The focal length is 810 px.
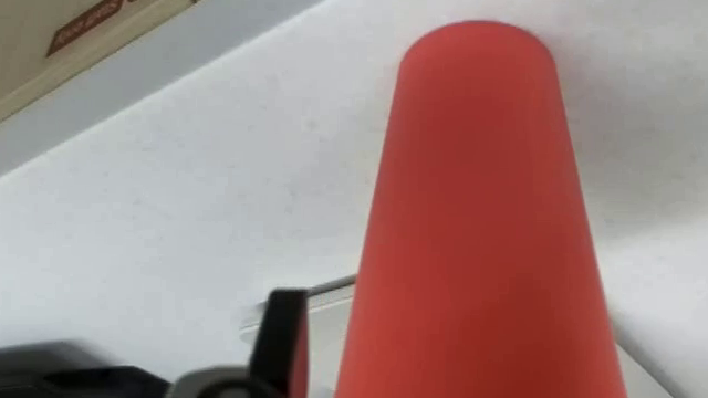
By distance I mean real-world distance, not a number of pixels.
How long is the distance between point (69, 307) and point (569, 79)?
34.0 cm

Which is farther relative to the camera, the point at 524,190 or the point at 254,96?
the point at 254,96

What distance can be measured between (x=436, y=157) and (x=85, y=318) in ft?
1.134

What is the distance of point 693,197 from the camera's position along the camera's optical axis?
359mm

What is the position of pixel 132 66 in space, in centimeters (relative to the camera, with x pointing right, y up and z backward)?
(-9.6, 5.7, -35.9)

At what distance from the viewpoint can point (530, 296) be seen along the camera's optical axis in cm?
20.0

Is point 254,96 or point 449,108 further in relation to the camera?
point 254,96

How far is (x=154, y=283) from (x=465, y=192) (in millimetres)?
286

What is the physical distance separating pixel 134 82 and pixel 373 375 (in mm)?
205

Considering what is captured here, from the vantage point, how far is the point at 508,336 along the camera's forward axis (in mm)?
190

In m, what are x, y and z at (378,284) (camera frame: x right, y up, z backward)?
(0.007, -0.023, -0.219)

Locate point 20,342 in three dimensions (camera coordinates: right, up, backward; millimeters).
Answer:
(-225, -97, -551)

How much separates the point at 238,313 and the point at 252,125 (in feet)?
0.587

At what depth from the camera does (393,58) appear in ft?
1.001

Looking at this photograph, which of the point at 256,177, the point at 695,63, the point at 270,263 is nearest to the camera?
the point at 695,63

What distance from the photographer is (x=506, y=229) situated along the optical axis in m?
0.214

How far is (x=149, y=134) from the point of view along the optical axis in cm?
35.4

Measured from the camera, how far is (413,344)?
0.195 m

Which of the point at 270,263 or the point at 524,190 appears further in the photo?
the point at 270,263

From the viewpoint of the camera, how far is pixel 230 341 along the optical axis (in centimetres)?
52.3

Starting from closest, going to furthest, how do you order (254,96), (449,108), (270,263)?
1. (449,108)
2. (254,96)
3. (270,263)

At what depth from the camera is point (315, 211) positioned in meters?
0.393

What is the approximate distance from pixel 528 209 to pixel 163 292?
0.990ft
